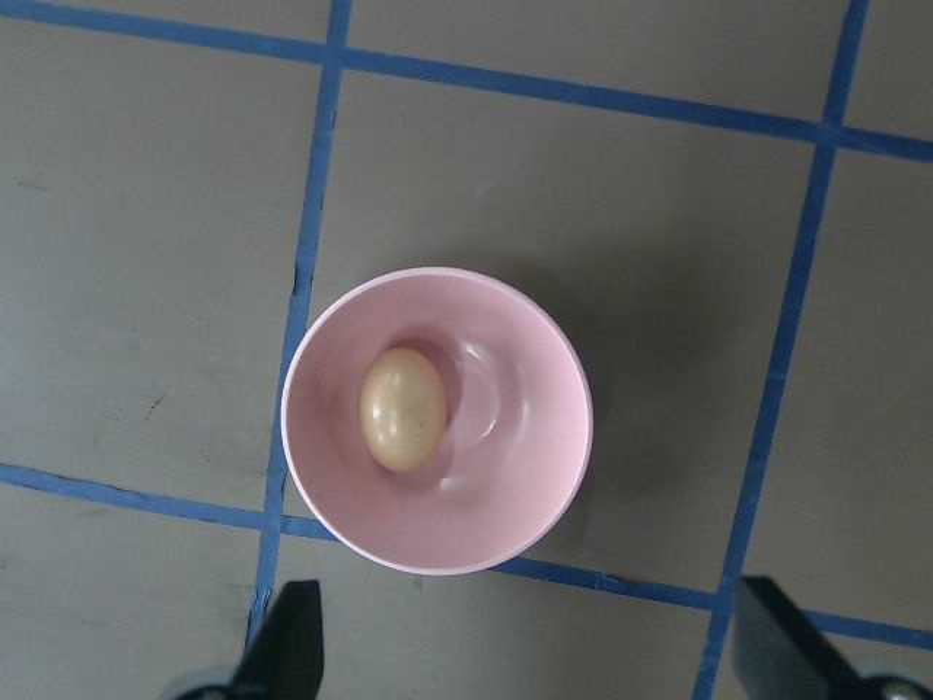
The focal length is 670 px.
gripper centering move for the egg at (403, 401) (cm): left by 4.4 / up by 1.8
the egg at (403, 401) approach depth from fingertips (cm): 15.4
